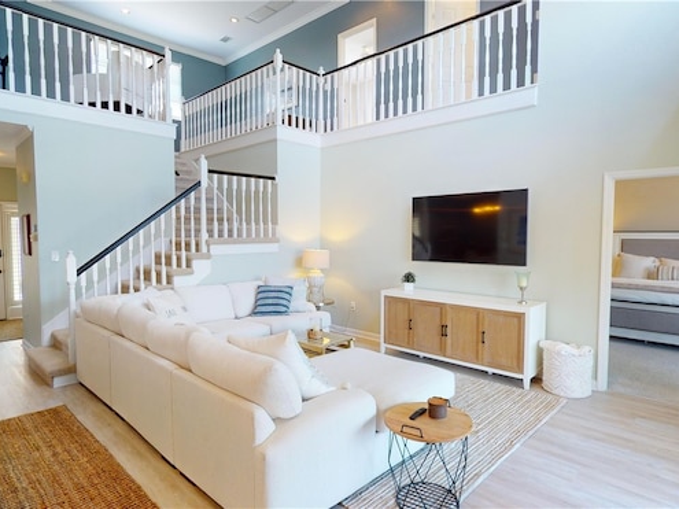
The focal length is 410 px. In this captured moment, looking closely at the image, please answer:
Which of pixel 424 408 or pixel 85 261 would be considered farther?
pixel 85 261

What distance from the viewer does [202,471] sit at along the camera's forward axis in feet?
7.44

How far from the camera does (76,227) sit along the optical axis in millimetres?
5067

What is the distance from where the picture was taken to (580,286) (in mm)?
4005

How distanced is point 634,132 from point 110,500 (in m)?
4.83

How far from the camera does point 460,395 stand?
3758 mm

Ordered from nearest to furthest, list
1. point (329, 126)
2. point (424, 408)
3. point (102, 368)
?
point (424, 408), point (102, 368), point (329, 126)

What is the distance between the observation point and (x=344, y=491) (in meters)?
2.18

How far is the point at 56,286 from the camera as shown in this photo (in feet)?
16.2

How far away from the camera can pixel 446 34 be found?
5.12 metres

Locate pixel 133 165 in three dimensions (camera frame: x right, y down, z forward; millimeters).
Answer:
(-2801, -1213, 5557)

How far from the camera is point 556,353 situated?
3803 mm

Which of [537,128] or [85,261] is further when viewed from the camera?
[85,261]

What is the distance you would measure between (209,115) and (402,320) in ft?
17.2

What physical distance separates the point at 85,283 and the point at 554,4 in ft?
19.0

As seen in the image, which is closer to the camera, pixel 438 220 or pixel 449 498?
pixel 449 498

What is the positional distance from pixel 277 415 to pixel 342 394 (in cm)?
46

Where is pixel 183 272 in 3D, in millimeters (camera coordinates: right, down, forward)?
(-1914, 218, 4996)

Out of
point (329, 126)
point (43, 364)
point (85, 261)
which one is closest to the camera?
point (43, 364)

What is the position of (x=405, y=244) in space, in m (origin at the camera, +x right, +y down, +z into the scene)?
(0.87, -0.13, 5.42)

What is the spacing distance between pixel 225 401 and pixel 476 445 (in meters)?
1.86

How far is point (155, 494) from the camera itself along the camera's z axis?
2.33 m

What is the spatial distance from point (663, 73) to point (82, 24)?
891 cm
